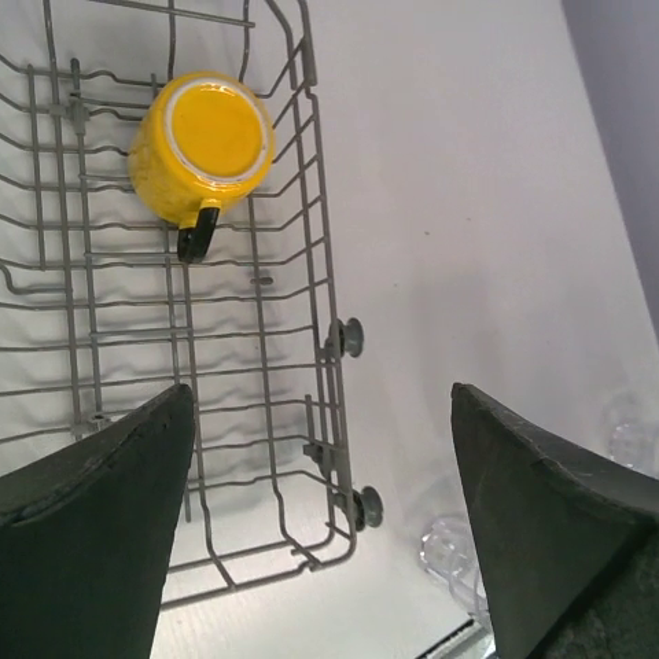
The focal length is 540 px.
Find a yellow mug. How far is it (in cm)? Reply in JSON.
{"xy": [202, 151], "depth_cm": 34.1}
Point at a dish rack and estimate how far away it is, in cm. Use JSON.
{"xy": [45, 309], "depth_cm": 37.8}
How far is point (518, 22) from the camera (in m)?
0.597
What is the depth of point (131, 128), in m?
0.412
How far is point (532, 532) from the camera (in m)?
0.091
